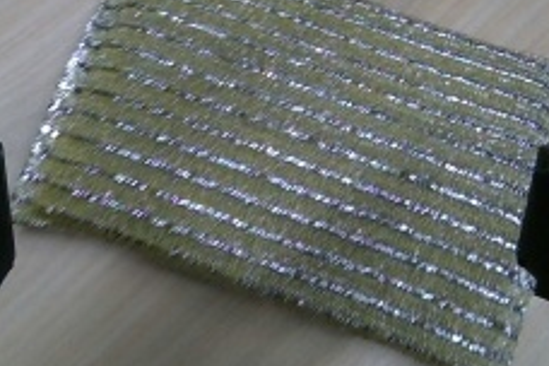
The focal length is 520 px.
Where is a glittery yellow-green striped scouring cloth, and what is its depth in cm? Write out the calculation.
Pixel: (292, 136)
Endpoints: (257, 292), (370, 2)
Apparent size = √((370 - 257)² + (292 - 2)²) = 311 px
Real size ≈ 9.1 cm
Depth = focal length · real size / apparent size = 520 · 9.1 / 311 = 15.2 cm
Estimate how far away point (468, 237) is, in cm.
14.0
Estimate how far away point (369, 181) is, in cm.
14.3
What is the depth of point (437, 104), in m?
0.15
